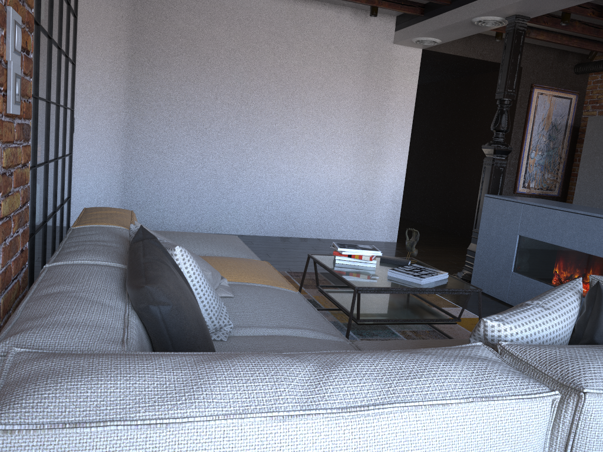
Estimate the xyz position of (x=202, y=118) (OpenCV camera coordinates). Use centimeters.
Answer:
(-109, -122, 575)

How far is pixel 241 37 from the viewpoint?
5.73m

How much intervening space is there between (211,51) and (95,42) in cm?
117

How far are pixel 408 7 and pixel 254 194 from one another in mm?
2631

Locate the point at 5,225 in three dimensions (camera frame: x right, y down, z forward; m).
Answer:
(-0.78, -0.01, 1.38)

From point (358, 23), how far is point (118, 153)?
3114 millimetres

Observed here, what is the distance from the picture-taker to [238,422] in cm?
83

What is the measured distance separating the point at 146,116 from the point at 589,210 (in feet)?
14.0

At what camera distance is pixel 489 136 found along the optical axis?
7.43m

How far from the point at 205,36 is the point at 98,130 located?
1.52 meters

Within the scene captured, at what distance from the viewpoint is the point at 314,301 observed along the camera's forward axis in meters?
3.70

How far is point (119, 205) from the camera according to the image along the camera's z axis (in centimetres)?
565

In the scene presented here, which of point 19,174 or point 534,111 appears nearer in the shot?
point 19,174

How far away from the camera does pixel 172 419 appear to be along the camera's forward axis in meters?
0.80

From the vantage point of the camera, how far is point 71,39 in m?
4.15

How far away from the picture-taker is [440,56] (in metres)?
6.75

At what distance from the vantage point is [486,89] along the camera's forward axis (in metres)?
7.56

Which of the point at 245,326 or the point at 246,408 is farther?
the point at 245,326

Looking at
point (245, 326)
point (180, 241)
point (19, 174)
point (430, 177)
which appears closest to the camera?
point (19, 174)

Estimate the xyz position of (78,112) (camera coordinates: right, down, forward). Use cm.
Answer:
(-230, -121, 537)

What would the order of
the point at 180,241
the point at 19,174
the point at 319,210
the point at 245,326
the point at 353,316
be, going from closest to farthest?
the point at 19,174 → the point at 245,326 → the point at 353,316 → the point at 180,241 → the point at 319,210

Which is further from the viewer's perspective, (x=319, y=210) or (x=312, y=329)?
(x=319, y=210)

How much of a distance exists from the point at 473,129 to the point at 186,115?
14.3 feet
